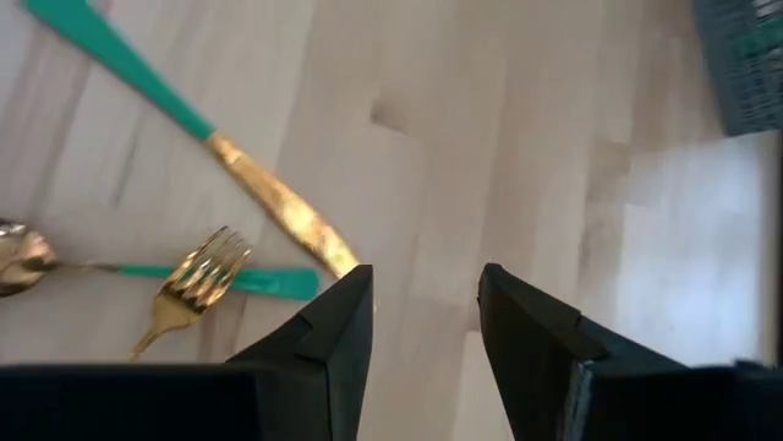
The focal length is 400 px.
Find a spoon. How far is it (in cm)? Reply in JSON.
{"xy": [28, 257], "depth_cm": 16.5}
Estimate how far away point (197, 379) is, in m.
0.03
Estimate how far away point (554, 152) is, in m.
0.30
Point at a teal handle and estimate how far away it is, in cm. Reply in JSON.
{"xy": [126, 63], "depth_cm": 19.1}
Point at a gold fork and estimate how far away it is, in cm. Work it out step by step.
Position in the image: (193, 288)
Opposite edges: (167, 279), (201, 314)
Size in pixels = √((201 − 167)² + (314 − 279)²) = 49 px
Real size ≈ 2.3 cm
Distance = focal length × real size ÷ size in pixels = 400 × 2.3 ÷ 49 = 18.8 cm
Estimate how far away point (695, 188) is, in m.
0.38
